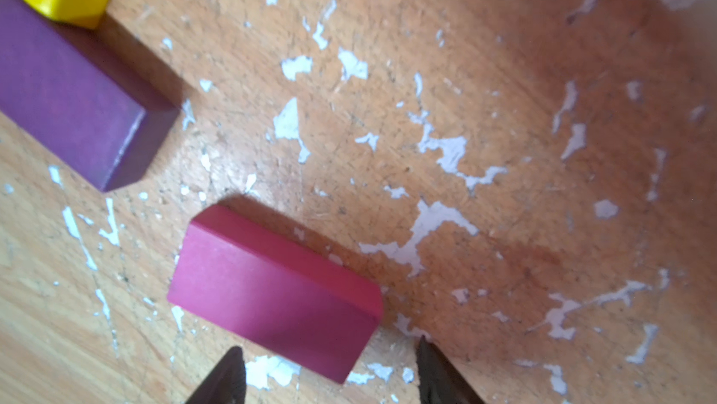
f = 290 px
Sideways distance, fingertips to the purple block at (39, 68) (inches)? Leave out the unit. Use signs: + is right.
-3.0

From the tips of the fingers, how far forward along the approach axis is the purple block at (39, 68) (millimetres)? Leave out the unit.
18

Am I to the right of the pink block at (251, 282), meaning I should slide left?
yes

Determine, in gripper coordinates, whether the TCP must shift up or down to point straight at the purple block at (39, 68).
up

